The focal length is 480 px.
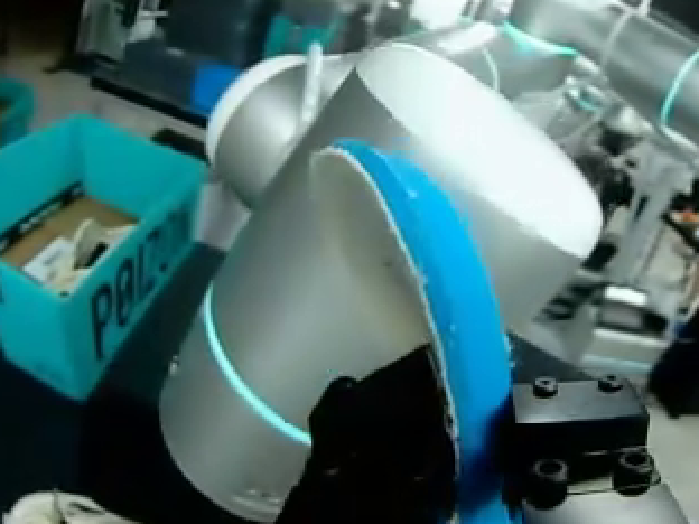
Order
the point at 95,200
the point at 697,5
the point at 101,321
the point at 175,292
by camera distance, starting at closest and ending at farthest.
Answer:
the point at 101,321 → the point at 175,292 → the point at 95,200 → the point at 697,5

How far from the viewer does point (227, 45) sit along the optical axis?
1.631 m

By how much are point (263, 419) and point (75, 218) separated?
757 mm

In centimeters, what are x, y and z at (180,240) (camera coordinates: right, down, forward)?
(-27.6, -2.3, 73.6)

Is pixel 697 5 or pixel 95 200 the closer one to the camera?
pixel 95 200

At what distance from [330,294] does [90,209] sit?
0.807 metres

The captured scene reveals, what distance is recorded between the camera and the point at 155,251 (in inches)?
25.53

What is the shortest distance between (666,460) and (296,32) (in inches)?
92.96

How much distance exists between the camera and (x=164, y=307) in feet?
2.231

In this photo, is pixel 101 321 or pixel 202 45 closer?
pixel 101 321

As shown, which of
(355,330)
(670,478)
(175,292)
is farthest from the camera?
(670,478)

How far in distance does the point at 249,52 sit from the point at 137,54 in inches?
17.92

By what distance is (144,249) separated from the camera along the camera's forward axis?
23.79 inches

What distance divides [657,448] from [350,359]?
7.058 feet

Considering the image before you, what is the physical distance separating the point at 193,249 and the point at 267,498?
2.335 feet

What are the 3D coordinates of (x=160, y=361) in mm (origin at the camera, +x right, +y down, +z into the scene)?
(-258, 140, 593)

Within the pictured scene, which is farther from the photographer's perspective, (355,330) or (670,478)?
(670,478)

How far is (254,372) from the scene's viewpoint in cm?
13.6

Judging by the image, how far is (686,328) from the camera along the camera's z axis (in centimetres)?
180.2

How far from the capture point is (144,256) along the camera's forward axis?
608mm

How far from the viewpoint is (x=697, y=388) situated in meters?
1.701

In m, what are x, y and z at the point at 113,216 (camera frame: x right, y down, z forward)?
(-0.434, -0.059, 0.783)

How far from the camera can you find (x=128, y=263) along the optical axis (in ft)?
1.842
